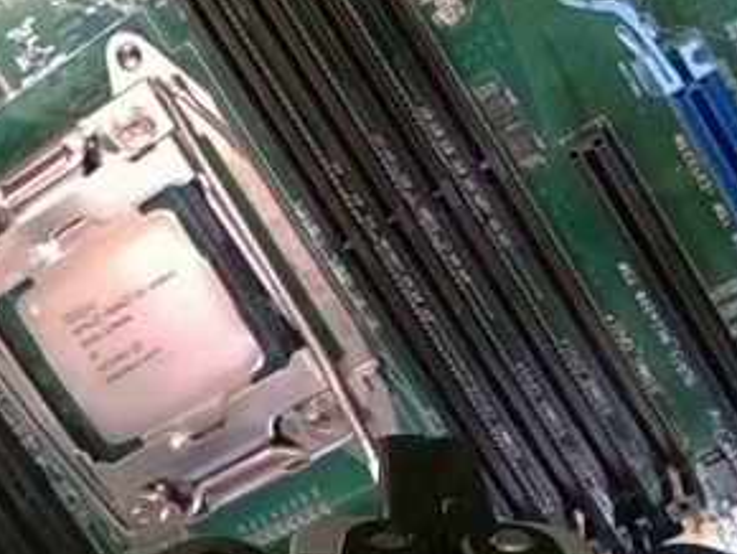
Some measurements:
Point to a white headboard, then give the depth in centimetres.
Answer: Not in frame.
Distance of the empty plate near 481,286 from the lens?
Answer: Not in view.
So how far is point 191,344 from point 662,318?
Answer: 9.3 cm.
